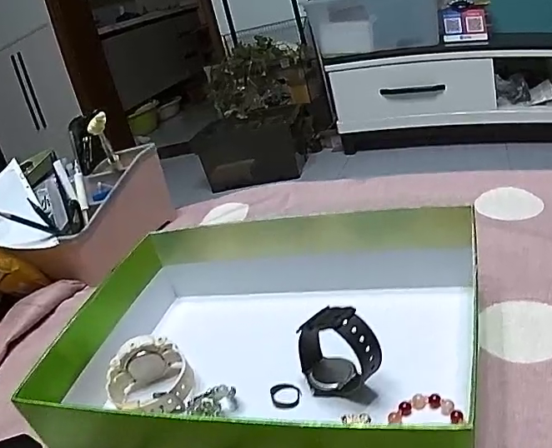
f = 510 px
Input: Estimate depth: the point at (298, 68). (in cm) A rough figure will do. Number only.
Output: 202
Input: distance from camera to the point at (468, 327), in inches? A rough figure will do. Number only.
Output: 13
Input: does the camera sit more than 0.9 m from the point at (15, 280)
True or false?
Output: False
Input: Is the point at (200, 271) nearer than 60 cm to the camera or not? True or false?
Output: True
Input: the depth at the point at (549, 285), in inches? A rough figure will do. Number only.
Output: 14
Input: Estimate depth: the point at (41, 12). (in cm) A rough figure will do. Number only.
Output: 241
